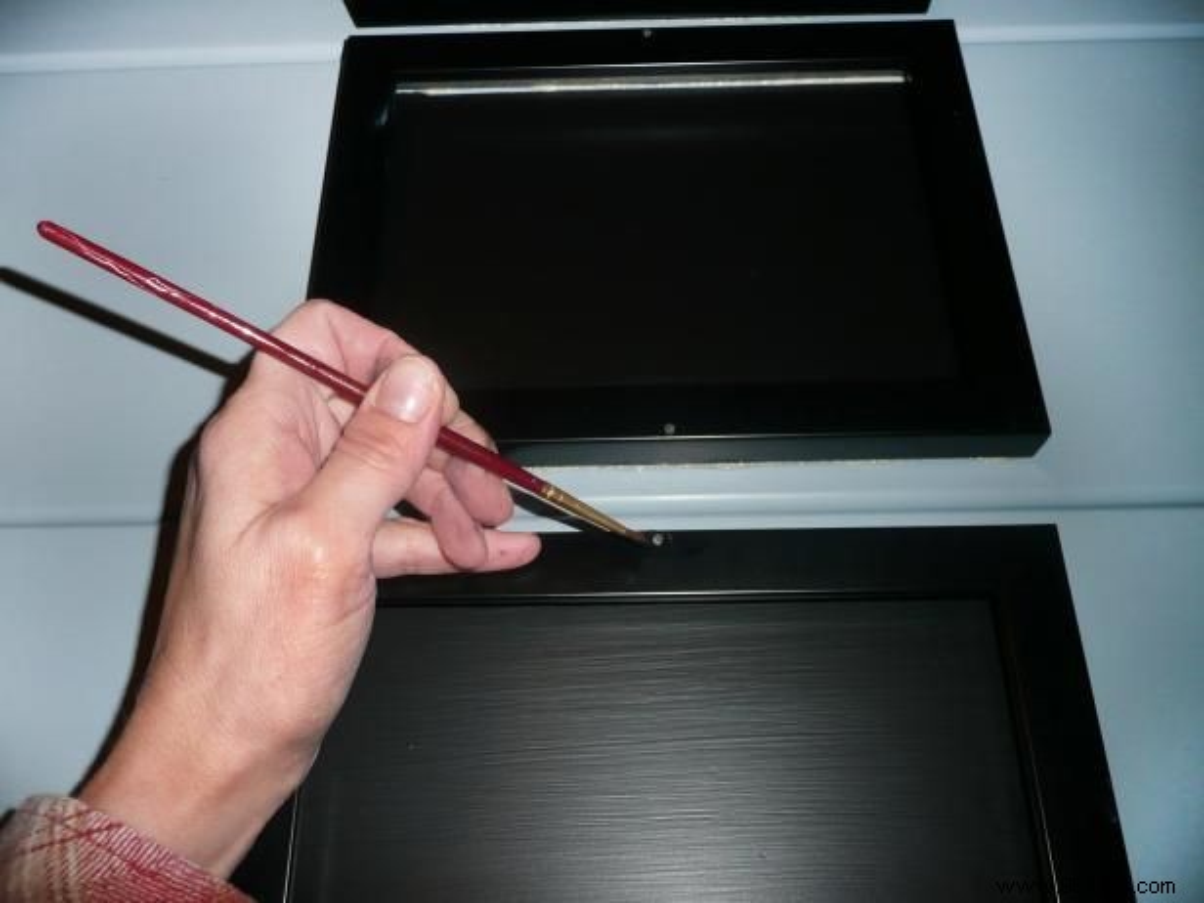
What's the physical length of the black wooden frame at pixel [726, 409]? 0.246 m
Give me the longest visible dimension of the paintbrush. 0.196 m
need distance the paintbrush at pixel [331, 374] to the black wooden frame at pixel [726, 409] 0.126 m
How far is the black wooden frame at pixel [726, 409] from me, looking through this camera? 0.337 m
